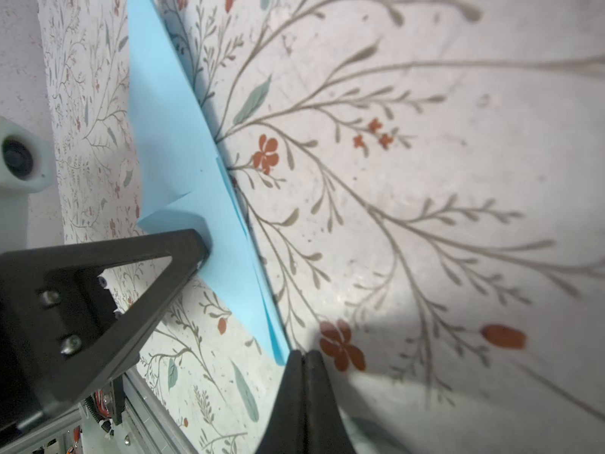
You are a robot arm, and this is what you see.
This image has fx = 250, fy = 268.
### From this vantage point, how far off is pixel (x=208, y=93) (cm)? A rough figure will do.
Roughly 13 centimeters

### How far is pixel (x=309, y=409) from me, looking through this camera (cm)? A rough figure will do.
Roughly 7 centimeters

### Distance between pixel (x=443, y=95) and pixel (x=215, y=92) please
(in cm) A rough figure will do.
Roughly 10 centimeters

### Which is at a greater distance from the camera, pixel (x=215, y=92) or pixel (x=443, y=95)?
Pixel (x=215, y=92)

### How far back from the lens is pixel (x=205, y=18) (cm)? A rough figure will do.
Roughly 12 centimeters

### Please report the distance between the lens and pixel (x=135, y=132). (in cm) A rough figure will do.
Roughly 19 centimeters

